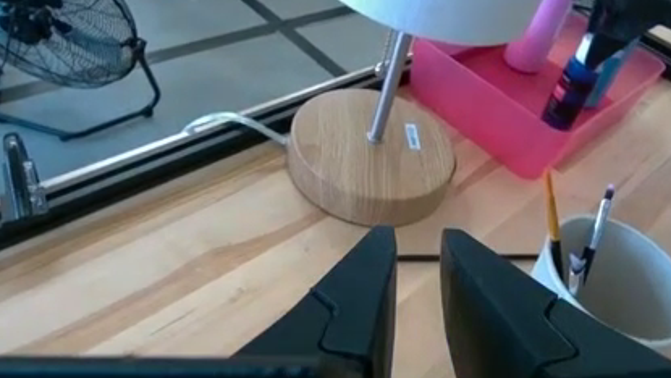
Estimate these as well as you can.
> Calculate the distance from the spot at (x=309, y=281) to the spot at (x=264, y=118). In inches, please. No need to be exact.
6 inches
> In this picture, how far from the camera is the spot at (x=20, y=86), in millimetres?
1834 millimetres
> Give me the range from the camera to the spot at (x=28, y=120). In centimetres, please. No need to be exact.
173 centimetres
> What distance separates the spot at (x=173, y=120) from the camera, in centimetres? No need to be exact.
184 centimetres
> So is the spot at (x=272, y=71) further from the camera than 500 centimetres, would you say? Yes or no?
no
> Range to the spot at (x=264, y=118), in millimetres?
456 millimetres
